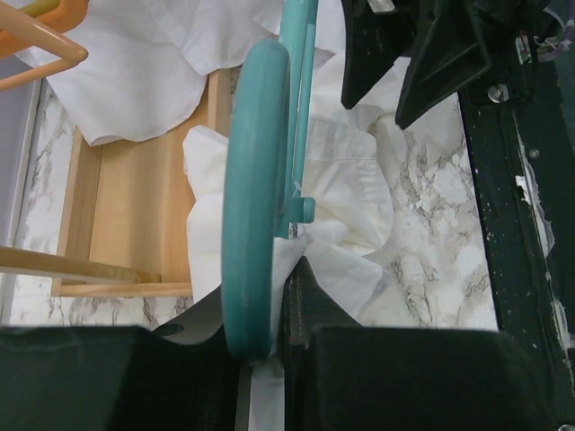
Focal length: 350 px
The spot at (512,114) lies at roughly 48 cm from the camera.
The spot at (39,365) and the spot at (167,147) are 57 cm apart.
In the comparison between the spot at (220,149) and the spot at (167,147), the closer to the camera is the spot at (220,149).
